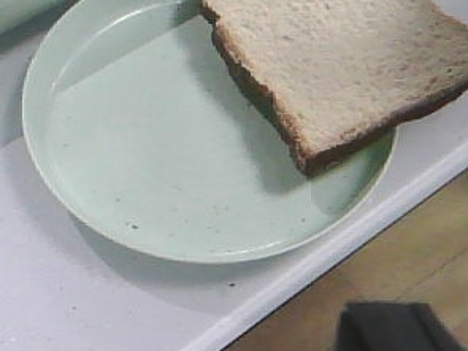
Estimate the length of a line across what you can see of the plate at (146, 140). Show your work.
Physical size ≈ 17.2 cm
Edge pixels: (59, 20), (309, 240)
Size in the image = sqrt((309 - 59)^2 + (240 - 20)^2) = 333 px
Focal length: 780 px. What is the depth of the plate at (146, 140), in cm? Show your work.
Distance = focal length * physical size / size in the image = 780 * 17.2 / 333 = 40.3 cm
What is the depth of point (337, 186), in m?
0.375
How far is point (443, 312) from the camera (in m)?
1.168
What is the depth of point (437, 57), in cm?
36.8
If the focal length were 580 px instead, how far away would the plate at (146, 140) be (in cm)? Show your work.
Distance = focal length * physical size / size in the image = 580 * 17.2 / 333 = 30.0 cm
